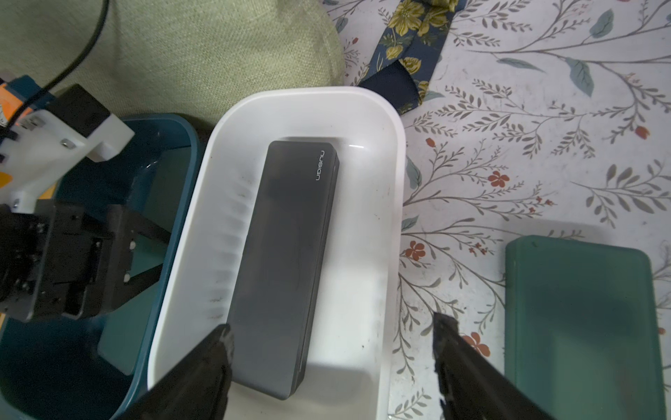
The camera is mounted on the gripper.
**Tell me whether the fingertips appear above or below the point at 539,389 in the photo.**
In the photo, the fingertips are above the point at 539,389.

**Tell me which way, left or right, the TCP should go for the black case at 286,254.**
With respect to the fingers, the black case at 286,254 is located on the left.

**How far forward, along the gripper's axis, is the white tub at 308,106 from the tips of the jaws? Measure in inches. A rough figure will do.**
The fingertips would draw level with the white tub at 308,106 after a forward move of 6 inches.

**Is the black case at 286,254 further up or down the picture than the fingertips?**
In the picture, the black case at 286,254 appears further up.

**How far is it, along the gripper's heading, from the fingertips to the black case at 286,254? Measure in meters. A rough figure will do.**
The forward offset of the black case at 286,254 from the gripper's fingertips along the approach axis is 0.10 meters.

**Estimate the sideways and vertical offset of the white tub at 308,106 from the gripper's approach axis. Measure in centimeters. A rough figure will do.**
In the gripper's own frame, pointing the fingers straight at the white tub at 308,106 calls for a shift of 2 centimeters to the left and 7 centimeters up.

